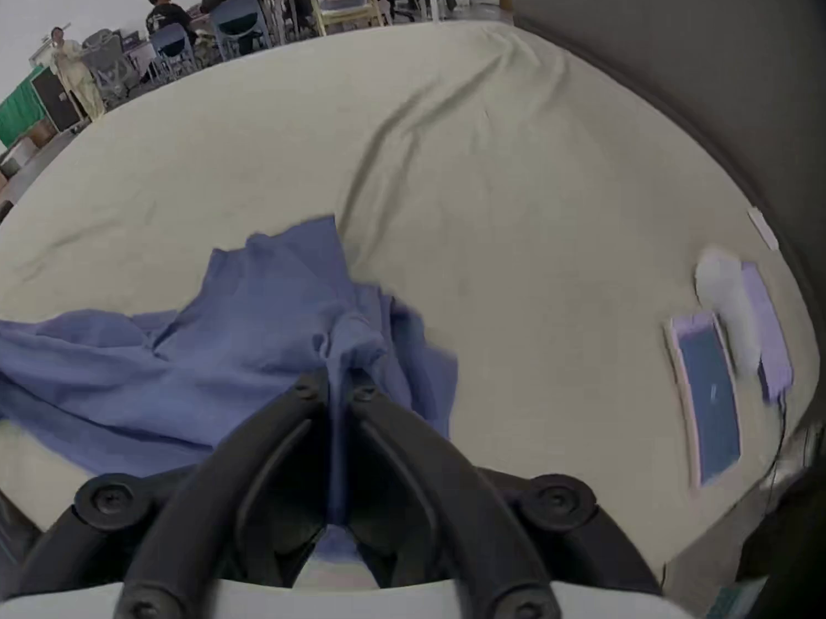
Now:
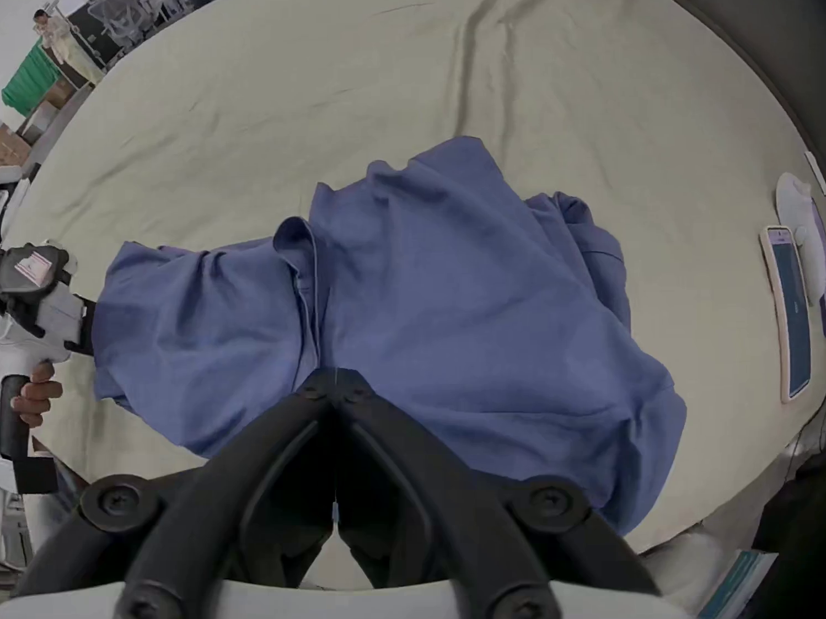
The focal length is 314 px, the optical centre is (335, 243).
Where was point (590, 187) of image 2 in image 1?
[444, 299]
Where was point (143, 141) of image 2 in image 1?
[97, 215]
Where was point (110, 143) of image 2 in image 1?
[72, 208]
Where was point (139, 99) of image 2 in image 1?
[103, 169]
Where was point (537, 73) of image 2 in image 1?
[427, 184]
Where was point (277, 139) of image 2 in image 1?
[194, 239]
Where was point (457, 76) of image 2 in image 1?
[351, 190]
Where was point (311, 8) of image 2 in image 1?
[259, 104]
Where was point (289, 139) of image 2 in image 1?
[202, 240]
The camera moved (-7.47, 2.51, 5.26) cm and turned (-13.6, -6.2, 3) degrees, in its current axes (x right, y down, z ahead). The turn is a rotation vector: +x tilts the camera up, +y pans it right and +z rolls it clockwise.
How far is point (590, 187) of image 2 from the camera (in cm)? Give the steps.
Same point in image 1: (444, 299)
Lens distortion: too large to triangulate
Estimated depth ≈ 18.0 cm
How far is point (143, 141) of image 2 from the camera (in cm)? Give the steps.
Same point in image 1: (97, 215)
Lens distortion: too large to triangulate
Estimated depth ≈ 44.6 cm
